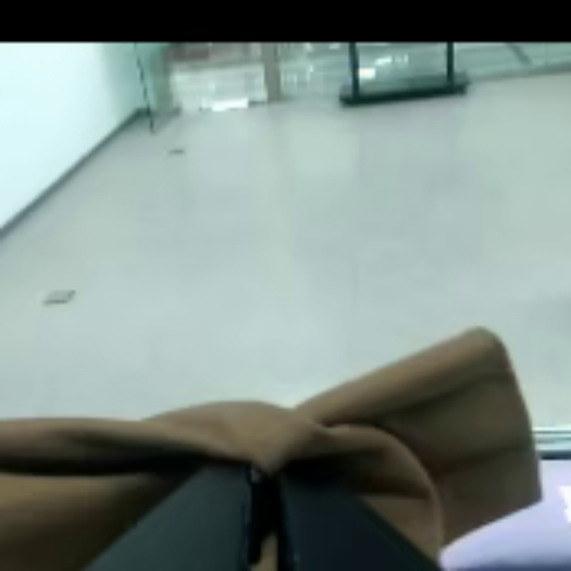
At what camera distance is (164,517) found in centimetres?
13.7

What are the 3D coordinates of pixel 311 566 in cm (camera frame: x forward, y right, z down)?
(12.5, 0.5, 4.8)

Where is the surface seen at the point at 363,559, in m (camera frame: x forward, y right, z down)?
(0.125, 0.014, 0.047)

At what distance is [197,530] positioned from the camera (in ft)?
0.430

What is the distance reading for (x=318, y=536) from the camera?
0.132m

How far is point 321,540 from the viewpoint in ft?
0.429

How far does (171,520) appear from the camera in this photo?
135 mm

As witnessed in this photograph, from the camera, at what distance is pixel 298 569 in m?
0.126

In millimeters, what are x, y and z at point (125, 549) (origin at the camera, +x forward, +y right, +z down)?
(124, -27, 45)

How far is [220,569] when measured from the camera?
0.124m

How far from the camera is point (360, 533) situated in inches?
5.24

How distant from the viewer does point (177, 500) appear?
0.465ft
